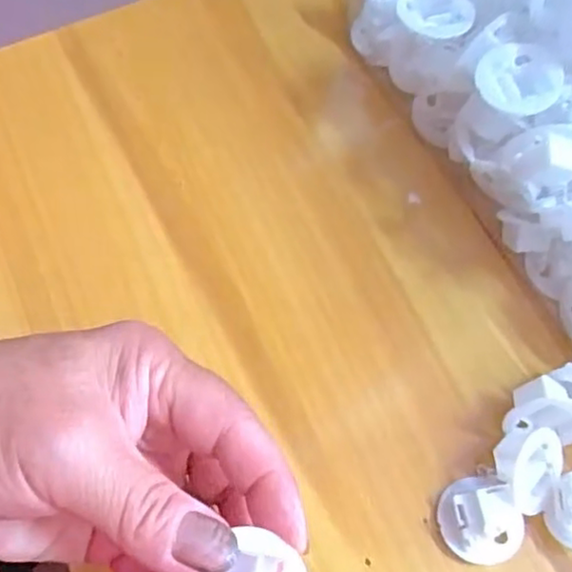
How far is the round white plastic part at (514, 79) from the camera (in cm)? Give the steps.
Edge pixels: (474, 78), (564, 78)
Physical size ≈ 3.5 cm
Size in pixels = 564 - 474 = 90 px
Focal length ≈ 680 px
Depth = focal length × physical size / size in pixels = 680 × 3.5 / 90 = 26.4 cm
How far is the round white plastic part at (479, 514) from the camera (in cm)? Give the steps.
Edge pixels: (481, 475), (481, 566)
Physical size ≈ 3.5 cm
Size in pixels = 566 - 475 = 91 px
Depth = focal length × physical size / size in pixels = 680 × 3.5 / 91 = 26.2 cm
